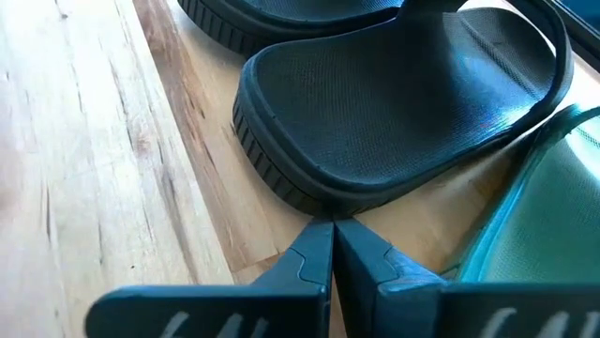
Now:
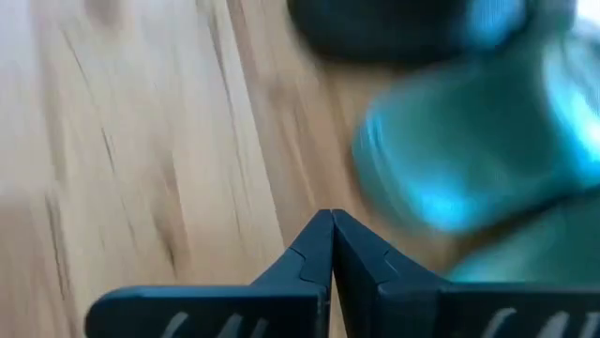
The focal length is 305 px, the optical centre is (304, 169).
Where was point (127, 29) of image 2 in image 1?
[7, 224]
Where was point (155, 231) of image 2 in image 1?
out of view
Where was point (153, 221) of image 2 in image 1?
out of view
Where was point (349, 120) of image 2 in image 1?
hidden
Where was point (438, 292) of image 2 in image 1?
on the gripper
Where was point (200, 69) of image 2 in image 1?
[147, 264]
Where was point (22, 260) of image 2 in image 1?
out of view
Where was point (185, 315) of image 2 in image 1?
on the gripper
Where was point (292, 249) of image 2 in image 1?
on the gripper
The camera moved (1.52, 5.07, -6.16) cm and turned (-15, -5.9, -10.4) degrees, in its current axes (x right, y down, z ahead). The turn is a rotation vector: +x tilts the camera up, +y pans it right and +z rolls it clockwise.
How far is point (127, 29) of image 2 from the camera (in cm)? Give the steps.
In image 1: (7, 224)
Lens distortion: small
Corrected for the turn = (7, 224) rotated by (15, 5.9, 10.4) degrees = (63, 95)
Shift in y = 95 - 29 = 66 px
Pixels from centre = 95 - 169 = -74 px
Depth = (focal length * move down - pixels from centre * move ahead) / shift = (305 * 5.07 - (-74) * (-6.16)) / 66 = (1546.35 - 455.84) / 66 = 1090.51 / 66 = 16.5 cm
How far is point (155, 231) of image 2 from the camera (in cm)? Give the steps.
In image 1: out of view, so can't triangulate
Depth ≈ 14.1 cm
